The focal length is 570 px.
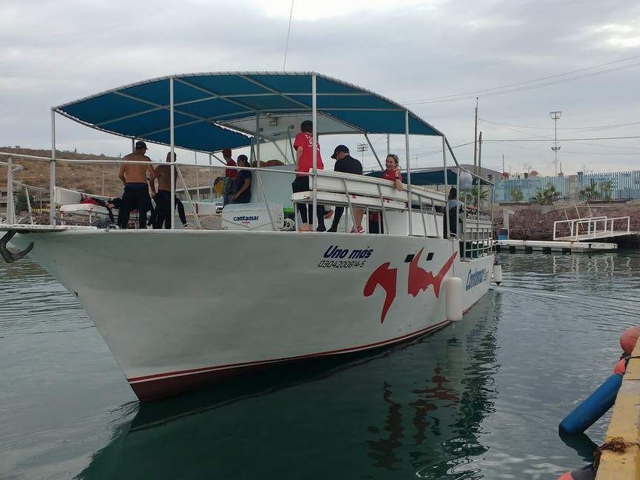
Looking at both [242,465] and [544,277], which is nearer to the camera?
[242,465]

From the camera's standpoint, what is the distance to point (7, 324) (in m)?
12.2

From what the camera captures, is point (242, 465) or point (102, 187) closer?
point (242, 465)

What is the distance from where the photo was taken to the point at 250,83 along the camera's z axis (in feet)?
25.3

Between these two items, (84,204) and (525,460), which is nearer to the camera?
(525,460)

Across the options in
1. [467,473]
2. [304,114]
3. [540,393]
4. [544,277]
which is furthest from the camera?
[544,277]

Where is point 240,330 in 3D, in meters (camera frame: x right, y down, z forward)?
(-1.02, 1.16, 7.23)

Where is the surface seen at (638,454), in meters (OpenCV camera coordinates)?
(1.93, 1.30, 3.47)

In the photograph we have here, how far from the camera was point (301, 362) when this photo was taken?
26.7 feet

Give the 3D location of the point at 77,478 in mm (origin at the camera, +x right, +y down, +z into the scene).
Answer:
(-2238, 2206, 5197)

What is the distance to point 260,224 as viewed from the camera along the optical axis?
9.22m

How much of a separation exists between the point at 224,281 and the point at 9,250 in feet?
8.02

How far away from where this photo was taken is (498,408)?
277 inches

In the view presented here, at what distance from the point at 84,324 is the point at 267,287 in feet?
22.2

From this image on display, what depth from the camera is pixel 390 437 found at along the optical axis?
6.13 metres

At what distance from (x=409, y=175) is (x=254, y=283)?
11.8ft

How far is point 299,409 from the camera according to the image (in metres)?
6.89

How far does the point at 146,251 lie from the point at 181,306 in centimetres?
85

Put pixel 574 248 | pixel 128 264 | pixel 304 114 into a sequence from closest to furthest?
pixel 128 264, pixel 304 114, pixel 574 248

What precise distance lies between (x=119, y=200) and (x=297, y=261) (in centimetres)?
252

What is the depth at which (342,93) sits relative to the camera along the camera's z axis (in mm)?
8093

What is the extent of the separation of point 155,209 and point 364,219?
398 centimetres

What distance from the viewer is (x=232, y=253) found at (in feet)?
22.1
